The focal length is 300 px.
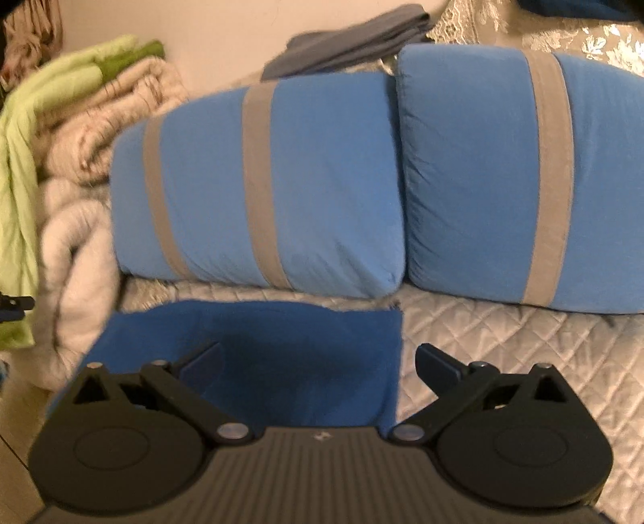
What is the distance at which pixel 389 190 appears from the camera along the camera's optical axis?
0.354 m

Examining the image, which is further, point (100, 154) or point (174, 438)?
point (100, 154)

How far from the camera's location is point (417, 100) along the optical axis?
11.43 inches

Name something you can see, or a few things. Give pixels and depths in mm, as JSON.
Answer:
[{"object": "quilted bedspread", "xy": [523, 343], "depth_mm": 311}]

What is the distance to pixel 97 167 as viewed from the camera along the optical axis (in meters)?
0.500

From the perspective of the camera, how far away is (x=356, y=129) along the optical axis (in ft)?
1.107

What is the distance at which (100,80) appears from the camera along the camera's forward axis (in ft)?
1.497

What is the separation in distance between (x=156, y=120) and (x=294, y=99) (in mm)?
270

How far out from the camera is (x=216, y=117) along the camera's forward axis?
380 mm

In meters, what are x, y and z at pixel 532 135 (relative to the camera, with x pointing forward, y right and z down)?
(0.237, 0.230, -0.147)

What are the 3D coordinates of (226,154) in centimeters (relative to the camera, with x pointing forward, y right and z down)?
(39.0, -13.4, -16.6)

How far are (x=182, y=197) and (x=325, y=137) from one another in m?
0.253

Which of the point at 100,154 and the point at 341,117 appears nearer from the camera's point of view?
the point at 341,117

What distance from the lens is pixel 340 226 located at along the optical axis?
382mm

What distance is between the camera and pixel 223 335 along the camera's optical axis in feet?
1.160

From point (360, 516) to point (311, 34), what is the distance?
2.245ft

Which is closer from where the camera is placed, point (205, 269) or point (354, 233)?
point (354, 233)

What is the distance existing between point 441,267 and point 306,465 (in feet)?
1.188
